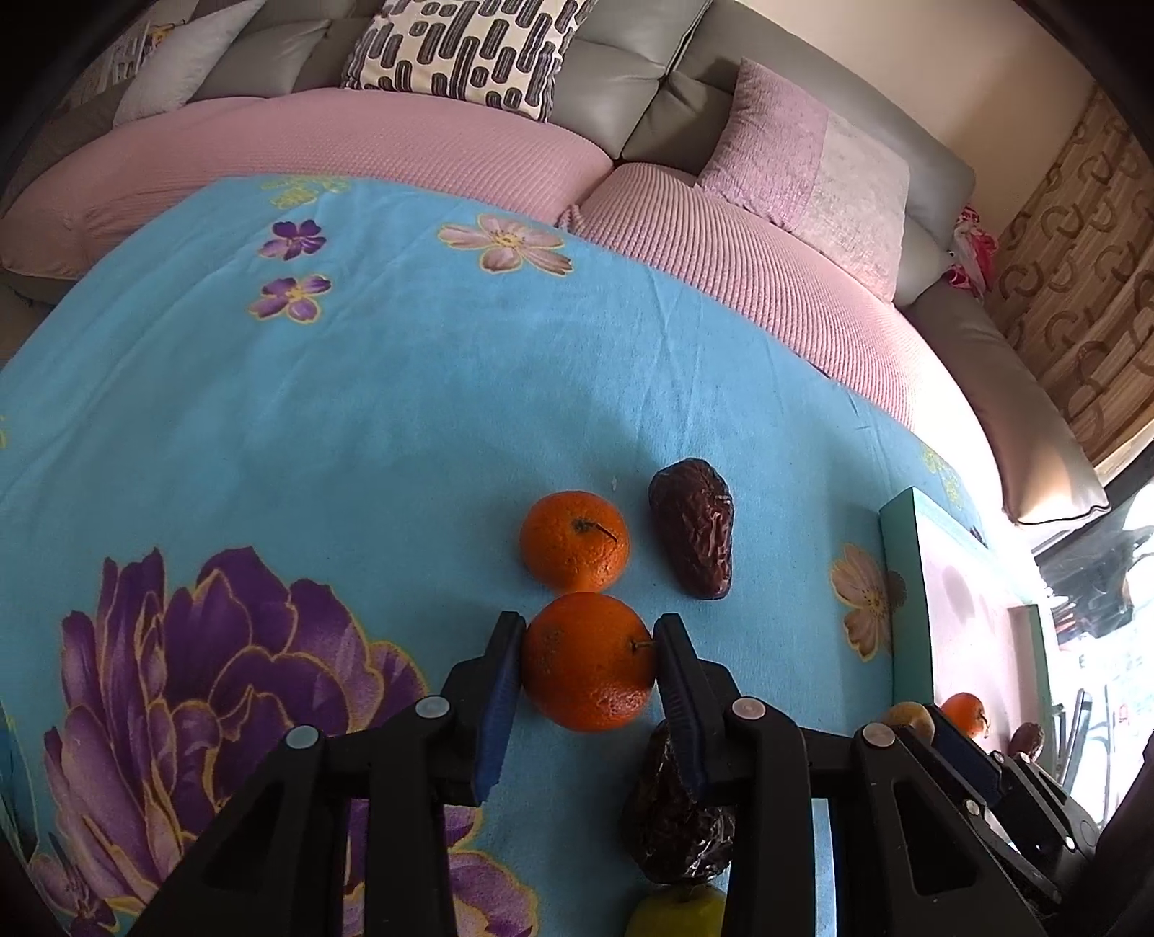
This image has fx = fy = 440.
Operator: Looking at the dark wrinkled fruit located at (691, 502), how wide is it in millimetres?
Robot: Roughly 29 millimeters.
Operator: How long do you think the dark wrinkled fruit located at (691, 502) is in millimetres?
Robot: 54 millimeters or so.
